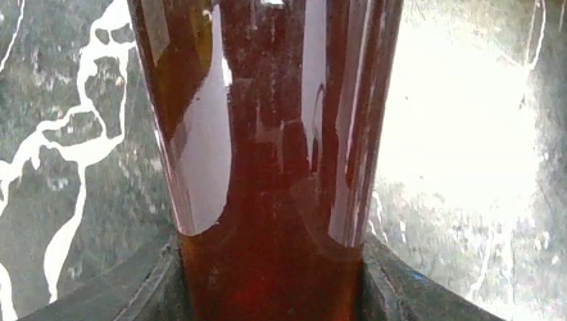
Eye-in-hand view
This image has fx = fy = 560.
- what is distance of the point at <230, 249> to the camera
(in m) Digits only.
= 0.101
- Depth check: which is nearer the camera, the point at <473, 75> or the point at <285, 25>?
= point at <285, 25>
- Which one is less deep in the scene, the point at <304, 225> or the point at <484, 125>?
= point at <304, 225>
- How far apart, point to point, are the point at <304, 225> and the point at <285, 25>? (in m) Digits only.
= 0.036
